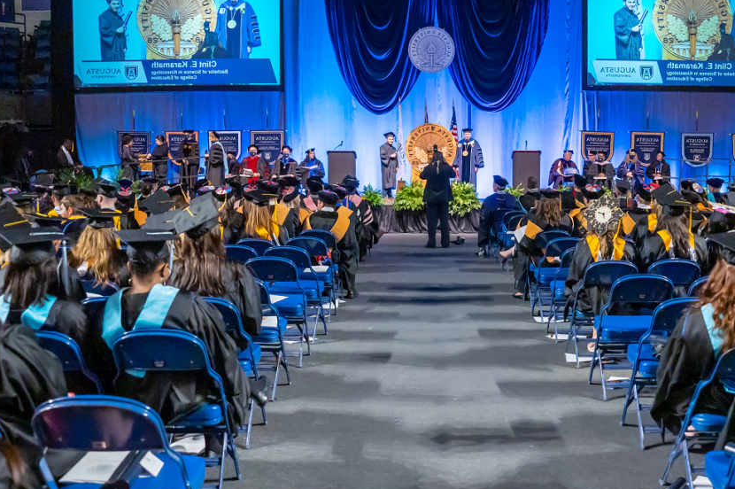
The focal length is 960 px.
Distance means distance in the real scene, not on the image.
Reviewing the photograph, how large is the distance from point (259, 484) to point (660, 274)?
3.69 meters

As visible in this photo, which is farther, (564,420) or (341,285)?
(341,285)

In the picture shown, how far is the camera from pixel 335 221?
10.6m

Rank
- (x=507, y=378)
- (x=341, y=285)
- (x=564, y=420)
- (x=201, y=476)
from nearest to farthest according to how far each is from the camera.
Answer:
1. (x=201, y=476)
2. (x=564, y=420)
3. (x=507, y=378)
4. (x=341, y=285)

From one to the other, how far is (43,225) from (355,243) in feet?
19.9

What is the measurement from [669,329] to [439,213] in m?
10.6

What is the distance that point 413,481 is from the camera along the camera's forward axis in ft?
16.3

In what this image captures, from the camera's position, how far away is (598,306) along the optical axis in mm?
7629

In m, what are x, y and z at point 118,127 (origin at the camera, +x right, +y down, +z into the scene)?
(-5.35, -2.52, 21.09)

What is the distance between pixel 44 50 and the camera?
2395 centimetres

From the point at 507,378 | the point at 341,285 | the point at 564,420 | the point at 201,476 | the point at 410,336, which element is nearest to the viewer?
the point at 201,476

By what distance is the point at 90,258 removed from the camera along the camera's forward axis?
6079 mm

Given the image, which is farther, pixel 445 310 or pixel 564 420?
pixel 445 310

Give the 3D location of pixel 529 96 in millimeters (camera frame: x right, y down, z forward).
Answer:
(3453, -3165, 20450)

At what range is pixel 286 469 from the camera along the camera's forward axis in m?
5.15

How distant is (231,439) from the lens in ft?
14.8

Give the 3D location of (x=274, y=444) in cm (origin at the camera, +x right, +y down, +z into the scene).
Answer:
(-54, 116, 563)

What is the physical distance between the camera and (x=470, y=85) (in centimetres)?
2032

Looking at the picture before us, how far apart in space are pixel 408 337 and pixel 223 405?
4.64 metres

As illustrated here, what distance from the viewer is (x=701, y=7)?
19141 mm

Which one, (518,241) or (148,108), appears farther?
(148,108)

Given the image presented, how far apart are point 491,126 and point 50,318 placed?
16844 millimetres

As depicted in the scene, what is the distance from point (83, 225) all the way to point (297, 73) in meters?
13.5
